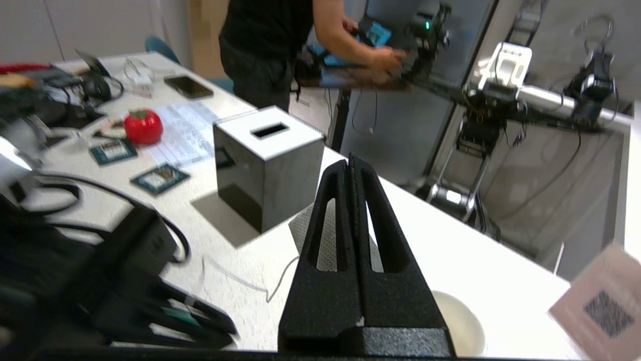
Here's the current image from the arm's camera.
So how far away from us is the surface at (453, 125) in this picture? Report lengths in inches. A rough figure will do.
58

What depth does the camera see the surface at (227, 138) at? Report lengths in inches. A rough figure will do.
20

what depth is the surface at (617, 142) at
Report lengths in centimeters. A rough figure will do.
115

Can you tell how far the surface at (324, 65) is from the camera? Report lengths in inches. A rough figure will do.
55

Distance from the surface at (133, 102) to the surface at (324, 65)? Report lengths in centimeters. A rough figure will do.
80

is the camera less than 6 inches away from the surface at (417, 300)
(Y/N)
Y

